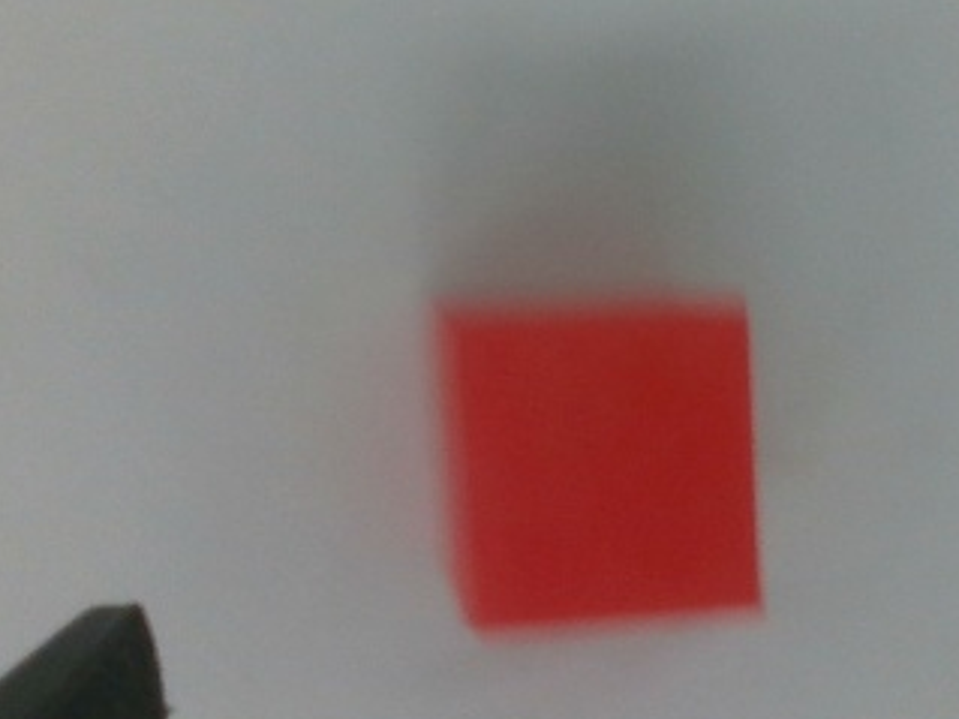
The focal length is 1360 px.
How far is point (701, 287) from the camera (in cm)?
27.5
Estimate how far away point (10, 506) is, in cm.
25.4
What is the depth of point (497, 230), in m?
0.268
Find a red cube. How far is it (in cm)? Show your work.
Location: (596, 389)
Opposite edges: (592, 304), (606, 613)
Apparent span = √((606 − 592)² + (613 − 304)²) = 309 px
True span ≈ 4.9 cm
Distance = focal length × true span / apparent span = 1360 × 4.9 / 309 = 21.6 cm
